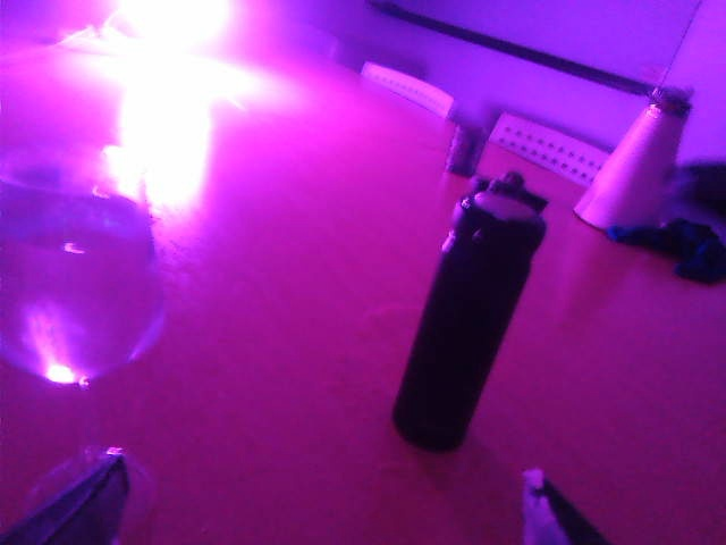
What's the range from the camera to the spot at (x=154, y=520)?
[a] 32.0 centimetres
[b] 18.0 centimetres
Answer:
a
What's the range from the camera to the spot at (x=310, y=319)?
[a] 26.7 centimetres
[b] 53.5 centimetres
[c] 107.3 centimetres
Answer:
b
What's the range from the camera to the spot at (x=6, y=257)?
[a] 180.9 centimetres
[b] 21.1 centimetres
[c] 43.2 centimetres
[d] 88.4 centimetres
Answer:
b
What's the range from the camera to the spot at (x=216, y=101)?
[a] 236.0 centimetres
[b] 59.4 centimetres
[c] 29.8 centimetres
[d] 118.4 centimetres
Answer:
d
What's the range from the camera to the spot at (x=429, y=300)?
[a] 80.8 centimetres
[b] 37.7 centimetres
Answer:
b
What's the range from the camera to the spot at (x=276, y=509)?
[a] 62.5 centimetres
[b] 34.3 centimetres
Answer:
b
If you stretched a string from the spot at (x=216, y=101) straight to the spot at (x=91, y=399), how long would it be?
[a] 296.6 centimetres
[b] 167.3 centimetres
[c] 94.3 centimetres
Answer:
c
